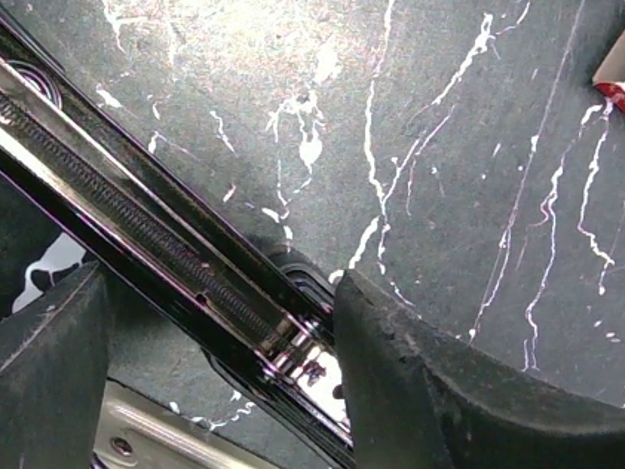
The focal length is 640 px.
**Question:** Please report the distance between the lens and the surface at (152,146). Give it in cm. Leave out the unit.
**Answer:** 14.9

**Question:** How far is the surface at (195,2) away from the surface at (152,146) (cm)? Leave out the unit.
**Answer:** 3.5

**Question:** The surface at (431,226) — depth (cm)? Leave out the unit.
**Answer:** 18.6

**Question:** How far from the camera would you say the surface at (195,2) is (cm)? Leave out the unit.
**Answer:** 14.3

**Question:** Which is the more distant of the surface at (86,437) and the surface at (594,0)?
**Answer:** surface at (594,0)

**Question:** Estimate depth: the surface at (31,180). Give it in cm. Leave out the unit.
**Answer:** 12.4

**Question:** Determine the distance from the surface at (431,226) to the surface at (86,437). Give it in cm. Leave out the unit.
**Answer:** 10.8

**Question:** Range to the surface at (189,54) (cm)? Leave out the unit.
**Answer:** 14.6

